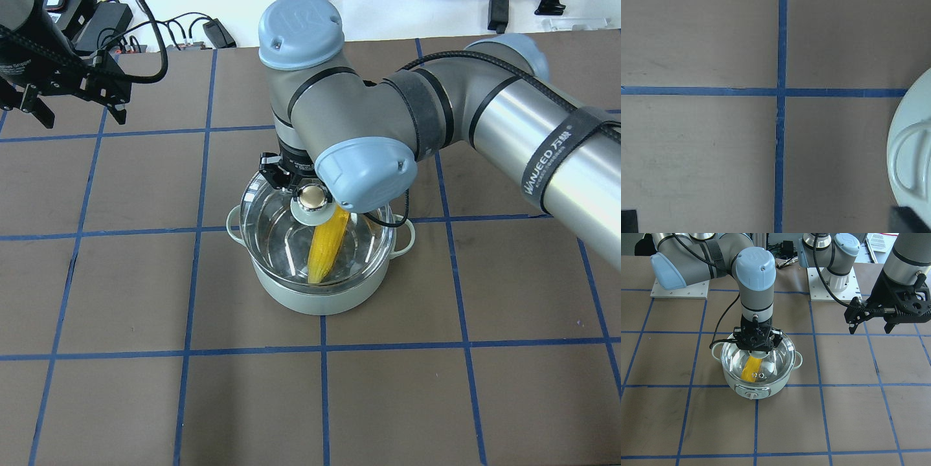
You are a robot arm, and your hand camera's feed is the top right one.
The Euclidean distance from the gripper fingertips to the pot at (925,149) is 267 millimeters.
